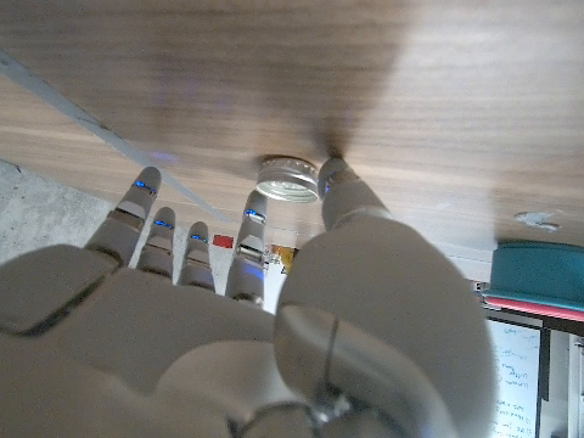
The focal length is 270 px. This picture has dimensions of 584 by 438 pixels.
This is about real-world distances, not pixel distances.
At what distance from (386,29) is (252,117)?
0.202 ft

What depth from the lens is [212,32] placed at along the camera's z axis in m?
0.078

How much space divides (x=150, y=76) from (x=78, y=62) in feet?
0.094

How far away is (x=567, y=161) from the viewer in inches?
4.93

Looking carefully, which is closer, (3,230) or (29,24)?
(29,24)

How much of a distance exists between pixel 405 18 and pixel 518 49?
3.0cm

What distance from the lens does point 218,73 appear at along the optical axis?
0.310 ft

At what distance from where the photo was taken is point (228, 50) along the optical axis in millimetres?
84

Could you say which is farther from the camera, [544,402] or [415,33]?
[544,402]

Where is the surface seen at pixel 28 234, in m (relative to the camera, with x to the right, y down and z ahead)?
(-0.351, 0.019, 0.311)

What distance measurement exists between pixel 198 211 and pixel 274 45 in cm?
32.8

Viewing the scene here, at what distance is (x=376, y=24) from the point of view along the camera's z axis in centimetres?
7.3

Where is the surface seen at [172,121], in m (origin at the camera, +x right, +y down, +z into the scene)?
(-0.062, -0.046, 0.131)

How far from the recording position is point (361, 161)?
14.9 cm

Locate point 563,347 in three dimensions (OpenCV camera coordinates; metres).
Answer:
(1.695, 0.759, 1.976)

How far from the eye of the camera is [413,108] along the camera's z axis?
4.05 inches

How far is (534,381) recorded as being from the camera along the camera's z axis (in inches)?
74.50

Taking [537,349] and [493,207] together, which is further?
[537,349]

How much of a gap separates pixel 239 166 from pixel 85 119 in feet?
0.305

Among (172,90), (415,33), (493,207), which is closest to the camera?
(415,33)

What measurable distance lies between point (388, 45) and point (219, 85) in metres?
0.058

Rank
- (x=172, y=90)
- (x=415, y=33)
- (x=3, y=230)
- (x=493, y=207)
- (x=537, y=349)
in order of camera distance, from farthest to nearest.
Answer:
(x=537, y=349) > (x=3, y=230) > (x=493, y=207) > (x=172, y=90) > (x=415, y=33)

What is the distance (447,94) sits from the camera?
95 millimetres
